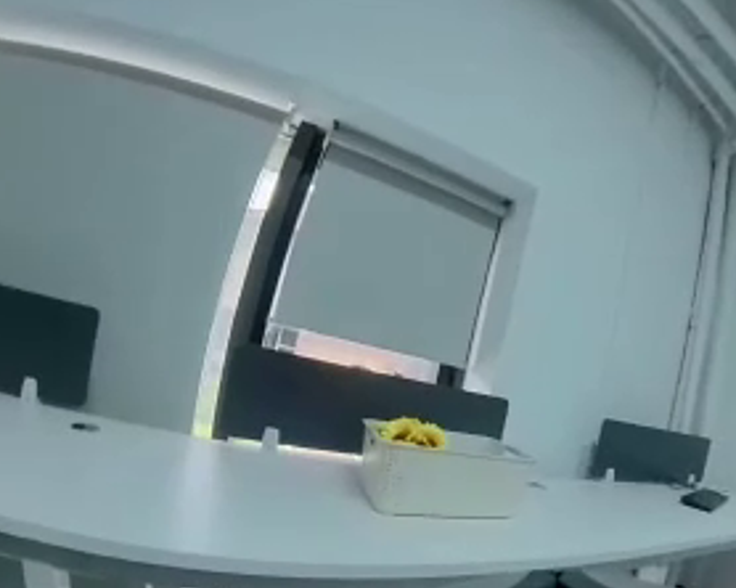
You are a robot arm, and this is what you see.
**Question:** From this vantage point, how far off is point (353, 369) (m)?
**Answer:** 1.093 m

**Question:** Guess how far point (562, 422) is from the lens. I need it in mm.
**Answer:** 1301 mm

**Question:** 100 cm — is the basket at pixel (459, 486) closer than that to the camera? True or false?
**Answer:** True

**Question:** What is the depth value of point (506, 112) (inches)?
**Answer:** 53.8 in

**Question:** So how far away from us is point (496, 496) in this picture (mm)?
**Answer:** 741 mm

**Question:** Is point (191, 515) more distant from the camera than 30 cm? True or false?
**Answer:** True

